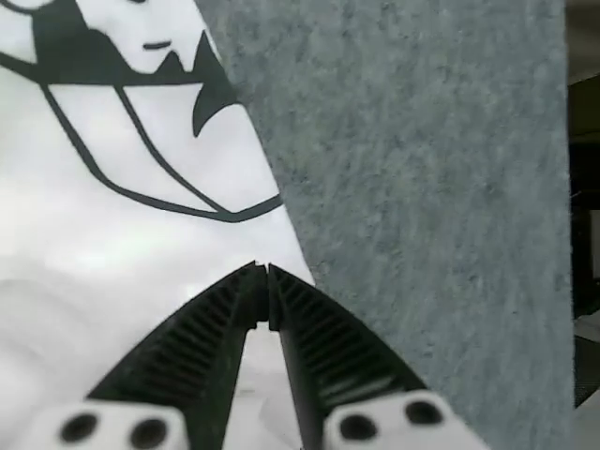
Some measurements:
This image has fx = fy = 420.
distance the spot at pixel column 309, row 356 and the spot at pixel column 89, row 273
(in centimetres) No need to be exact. ~10 centimetres
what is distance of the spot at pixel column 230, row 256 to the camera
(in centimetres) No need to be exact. About 17 centimetres from the camera.
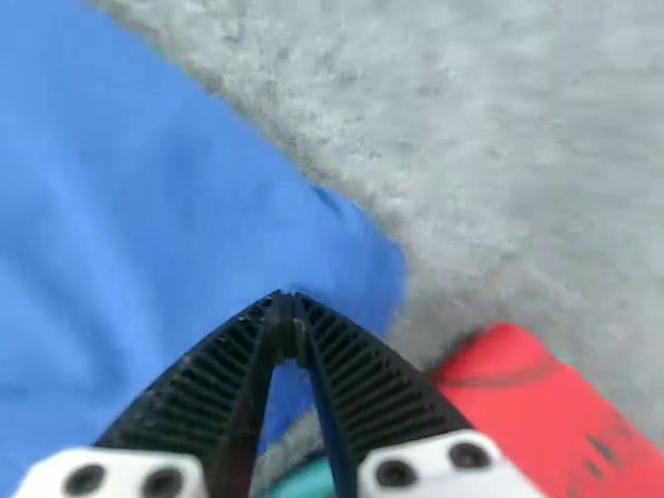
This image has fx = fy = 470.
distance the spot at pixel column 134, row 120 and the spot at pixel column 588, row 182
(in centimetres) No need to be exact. ~14 centimetres
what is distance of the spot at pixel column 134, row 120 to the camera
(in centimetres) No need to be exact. About 12 centimetres from the camera.
